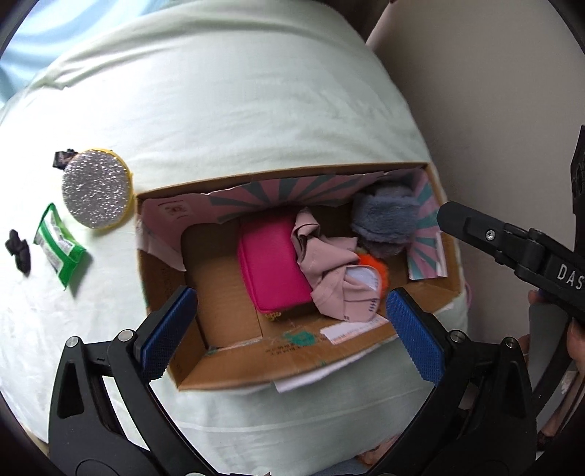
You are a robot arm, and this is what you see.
Depth reading at the spot at [124, 295]? (in inches) No need to be exact. Leave out the unit. 9
For this image, is the camera closer to the spot at [209, 324] or not, when compared with the spot at [434, 61]? Answer yes or no. yes
From this vantage point, how far off is the spot at [108, 293]? (in inches) No need to be exact. Leave out the unit. 9
Please tell me the depth of the spot at [254, 413] as seen from the camera. (in inches) No need to be exact. Leave out the unit. 9
Between the spot at [265, 95] and the spot at [449, 325], how far is it? (in inches) No need to be exact. Leave out the unit. 20
what's the real distance the spot at [124, 295] to the spot at [434, 61]
(in inches) No need to be exact. Leave out the unit. 32
